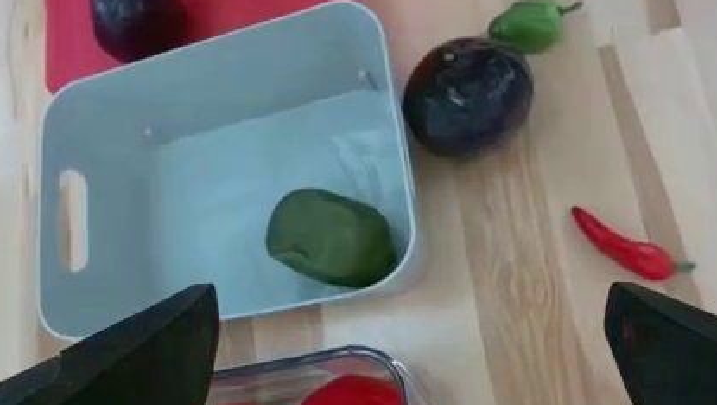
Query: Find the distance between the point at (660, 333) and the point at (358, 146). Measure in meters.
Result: ~0.255 m
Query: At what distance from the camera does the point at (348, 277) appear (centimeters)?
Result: 27.2 cm, roughly.
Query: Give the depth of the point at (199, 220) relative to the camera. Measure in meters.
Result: Somewhere near 0.353 m.
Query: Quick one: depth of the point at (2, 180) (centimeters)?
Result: About 41.2 cm from the camera.
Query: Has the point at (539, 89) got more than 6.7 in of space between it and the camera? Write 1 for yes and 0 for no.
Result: 1
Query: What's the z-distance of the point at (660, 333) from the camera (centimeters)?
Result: Looks like 8.9 cm.
